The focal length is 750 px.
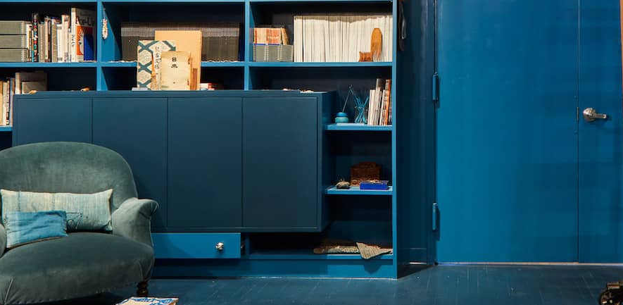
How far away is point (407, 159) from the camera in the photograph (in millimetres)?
4867

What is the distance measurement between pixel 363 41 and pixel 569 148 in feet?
4.88

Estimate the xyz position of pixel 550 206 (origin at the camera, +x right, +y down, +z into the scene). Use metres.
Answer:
(1.54, 0.35, 4.68)

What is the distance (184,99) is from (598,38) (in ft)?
8.49

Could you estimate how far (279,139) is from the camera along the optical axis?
4.52m

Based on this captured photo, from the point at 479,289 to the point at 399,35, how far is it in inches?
63.3

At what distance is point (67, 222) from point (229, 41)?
138cm

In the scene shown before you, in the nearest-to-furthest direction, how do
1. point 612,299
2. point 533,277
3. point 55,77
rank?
point 612,299 < point 533,277 < point 55,77

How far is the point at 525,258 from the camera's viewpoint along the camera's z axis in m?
4.75

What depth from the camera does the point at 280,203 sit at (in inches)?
180

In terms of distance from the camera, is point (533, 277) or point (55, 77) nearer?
point (533, 277)

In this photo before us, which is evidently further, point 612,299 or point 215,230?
point 215,230

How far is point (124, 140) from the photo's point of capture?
472 centimetres

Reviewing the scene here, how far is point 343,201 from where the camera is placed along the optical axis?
4.96 meters

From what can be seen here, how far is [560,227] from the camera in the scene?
4675 millimetres

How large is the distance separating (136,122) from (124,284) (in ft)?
3.72

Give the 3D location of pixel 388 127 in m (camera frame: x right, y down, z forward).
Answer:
(0.47, -0.15, 4.56)

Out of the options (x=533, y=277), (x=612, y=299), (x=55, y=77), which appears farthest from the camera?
(x=55, y=77)

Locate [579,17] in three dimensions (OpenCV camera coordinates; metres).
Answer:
(1.71, -0.86, 4.54)

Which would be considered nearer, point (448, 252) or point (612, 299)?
point (612, 299)

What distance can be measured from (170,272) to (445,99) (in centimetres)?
200

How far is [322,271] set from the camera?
4.76 metres

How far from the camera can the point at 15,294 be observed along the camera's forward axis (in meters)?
3.71
